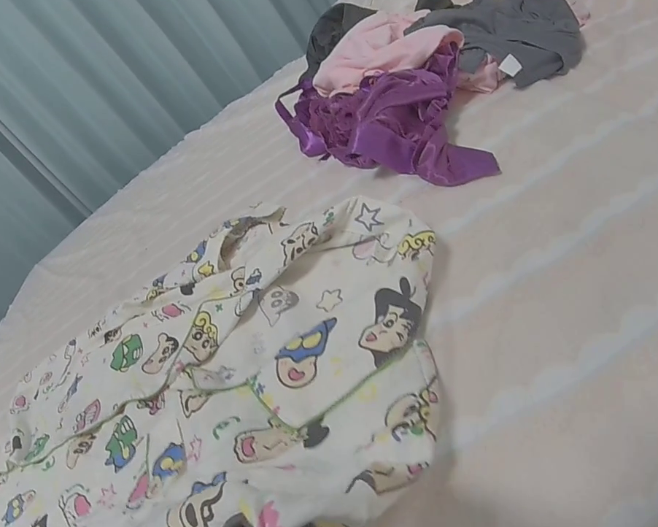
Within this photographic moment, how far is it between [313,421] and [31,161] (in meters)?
1.867

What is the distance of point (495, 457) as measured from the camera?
0.167 meters

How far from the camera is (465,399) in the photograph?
0.644 feet

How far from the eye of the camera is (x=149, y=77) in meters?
1.396

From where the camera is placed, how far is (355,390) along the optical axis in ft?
0.721

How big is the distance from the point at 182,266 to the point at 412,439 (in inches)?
13.37

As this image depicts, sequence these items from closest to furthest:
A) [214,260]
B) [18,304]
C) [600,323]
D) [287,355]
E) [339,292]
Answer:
[600,323]
[287,355]
[339,292]
[214,260]
[18,304]

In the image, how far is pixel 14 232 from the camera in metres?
1.512

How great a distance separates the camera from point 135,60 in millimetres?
1343

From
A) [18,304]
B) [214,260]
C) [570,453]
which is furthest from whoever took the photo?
[18,304]

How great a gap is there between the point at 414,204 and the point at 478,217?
2.61 inches

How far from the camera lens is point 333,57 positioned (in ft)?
1.903

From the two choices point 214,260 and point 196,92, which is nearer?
point 214,260

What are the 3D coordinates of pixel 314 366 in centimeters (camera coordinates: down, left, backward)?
(6.5, 0.9, -23.6)

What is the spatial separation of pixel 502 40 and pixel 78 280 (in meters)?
0.913

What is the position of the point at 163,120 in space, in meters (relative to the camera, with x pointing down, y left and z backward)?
(-0.638, 0.691, -1.497)

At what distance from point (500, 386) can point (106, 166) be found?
1792 millimetres

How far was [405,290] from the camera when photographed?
0.804ft

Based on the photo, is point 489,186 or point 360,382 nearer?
point 360,382

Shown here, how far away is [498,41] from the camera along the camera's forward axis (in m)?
0.407

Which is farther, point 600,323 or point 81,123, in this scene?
point 81,123

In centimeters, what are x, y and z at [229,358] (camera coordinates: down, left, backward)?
(7.9, 8.3, -30.3)

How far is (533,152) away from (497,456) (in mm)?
264
